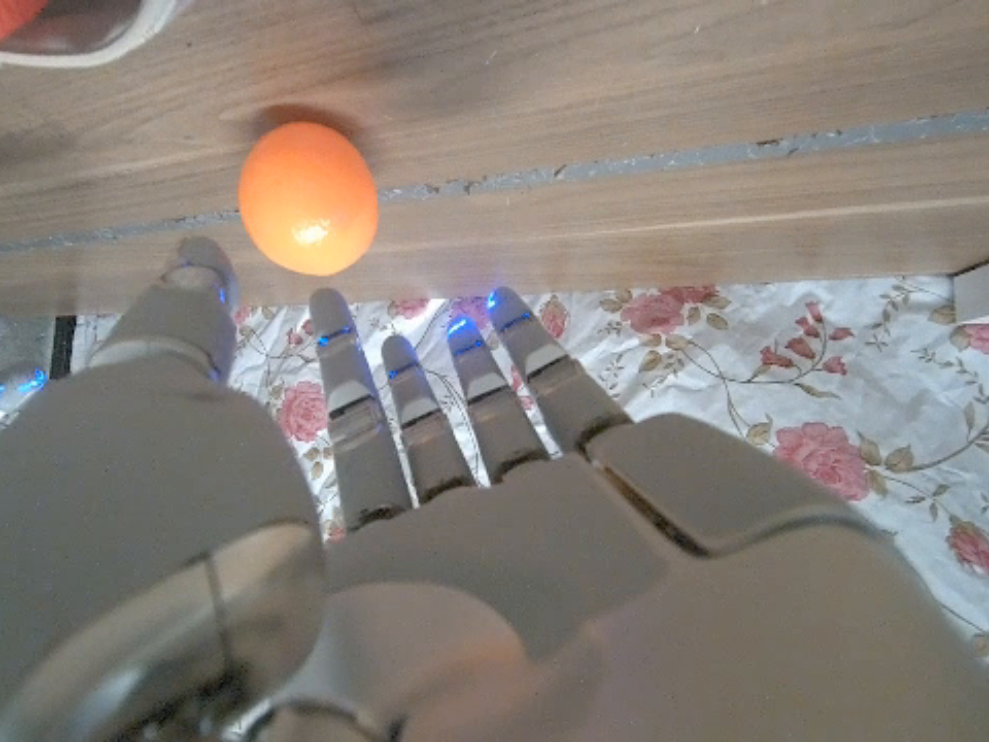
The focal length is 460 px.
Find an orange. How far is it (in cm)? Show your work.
Location: (308, 196)
Edge pixels: (240, 198), (376, 198)
Size in the image = 376 − 240 = 136 px
Physical size ≈ 7.0 cm
Distance from the camera = focal length × physical size / size in the image = 460 × 7.0 / 136 = 23.7 cm
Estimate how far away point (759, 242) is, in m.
0.375
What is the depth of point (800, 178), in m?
0.282
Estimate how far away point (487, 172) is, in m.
0.290
